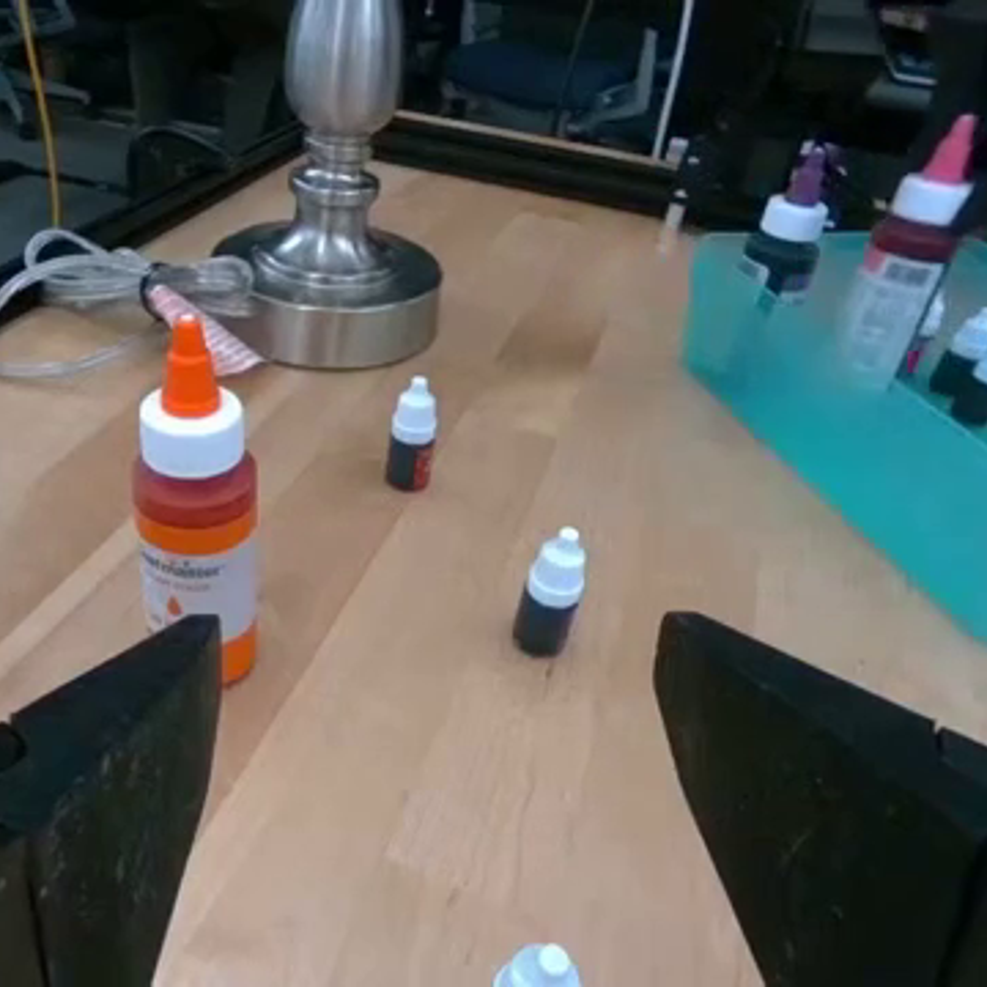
**Between the orange-topped bottle at pixel column 190, row 467 and the pink-topped bottle at pixel column 897, row 278, which would min() with key set to pixel x return, the pink-topped bottle at pixel column 897, row 278 or the orange-topped bottle at pixel column 190, row 467?**
the orange-topped bottle

**Moving rightward in the image from the orange-topped bottle at pixel column 190, row 467, is the gripper heading away from or toward the tiny bottle at pixel column 418, row 407?**
toward

**Lowering the maximum range of a depth filter until one of the tiny bottle at pixel column 418, row 407 or the orange-topped bottle at pixel column 190, row 467 is dropped, which goes first?**
the tiny bottle

**If you index the photo as a matrix with rows counted from the top, does the orange-topped bottle at pixel column 190, row 467 sit in an earlier row than the pink-topped bottle at pixel column 897, row 278?**
no

**Would it be wrong to deny that the tiny bottle at pixel column 418, row 407 is to the left of the pink-topped bottle at pixel column 897, row 278, from the camera's perspective?**
yes

